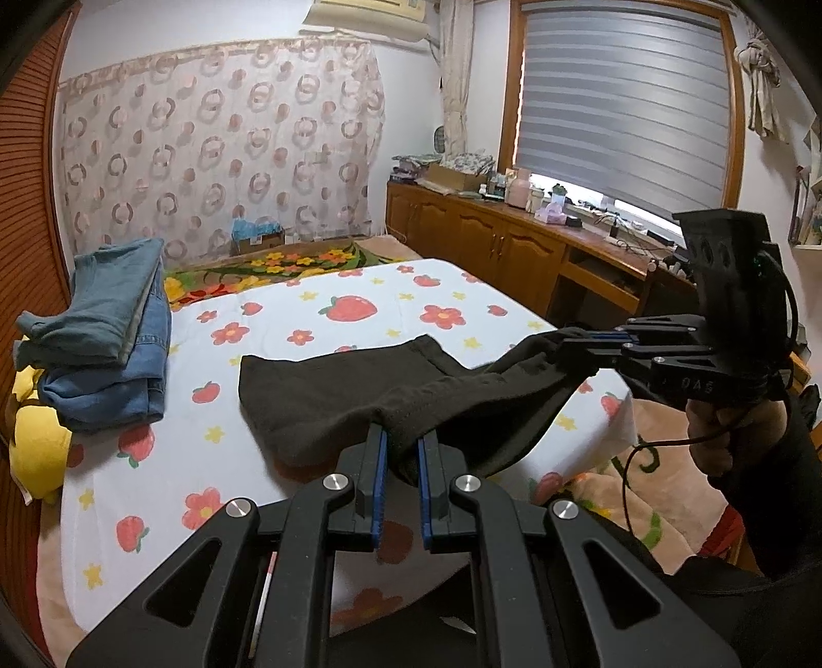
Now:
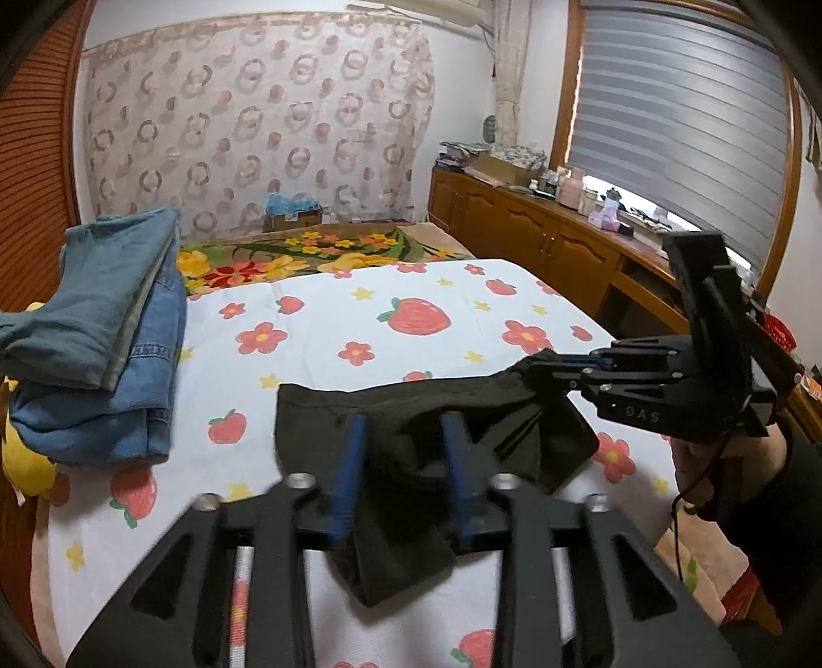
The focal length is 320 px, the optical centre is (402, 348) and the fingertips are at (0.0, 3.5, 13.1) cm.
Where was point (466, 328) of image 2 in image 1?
[389, 313]
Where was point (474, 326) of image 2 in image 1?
[397, 311]
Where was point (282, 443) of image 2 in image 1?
[244, 396]
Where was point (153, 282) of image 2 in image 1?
[148, 293]
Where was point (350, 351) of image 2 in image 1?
[296, 336]
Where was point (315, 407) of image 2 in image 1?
[268, 371]
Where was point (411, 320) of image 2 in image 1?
[345, 311]
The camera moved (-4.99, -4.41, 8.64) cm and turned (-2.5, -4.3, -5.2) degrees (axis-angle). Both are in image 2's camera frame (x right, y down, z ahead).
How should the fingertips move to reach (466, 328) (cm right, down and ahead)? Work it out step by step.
Match in image 1: (389, 313)
Lens distortion: small
With the camera's turn undone = (389, 313) rotated by (2.5, 4.3, 5.2) degrees = (417, 299)
Shift in x = 417 - 466 = -49 px
Pixels from centre = 417 - 402 = 15 px
Depth = (focal length · move right - pixels from centre · move ahead) / shift = (320 · (-4.99) - 15 · 8.64) / (-49) = (-1596.8 - 129.6) / (-49) = -1726.4 / (-49) = 35.2 cm
Right of the camera = (x - centre x) · depth / focal length = (466 - 402) · 35.2 / 320 = 7.0 cm
Down from the camera = (y - centre y) · depth / focal length = (328 - 348) · 35.2 / 320 = -2.2 cm
From the fingertips = (right, down, depth) - fingertips = (7.0, -2.2, 35.2) - (0.0, 3.5, 13.1) = (7.0, -5.7, 22.1) cm
Would the fingertips close on that exact spot? no
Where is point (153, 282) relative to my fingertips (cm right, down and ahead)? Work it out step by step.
Match in image 1: (148, 293)
Lens distortion: too large to triangulate
Depth by eye ≈ 20.6 cm
Right of the camera ≈ -21.2 cm
Down from the camera ≈ -5.6 cm
From the fingertips = (right, down, depth) - fingertips = (-21.2, -5.6, 20.6) - (0.0, 3.5, 13.1) = (-21.2, -9.1, 7.5) cm
Would the fingertips close on that exact spot? no
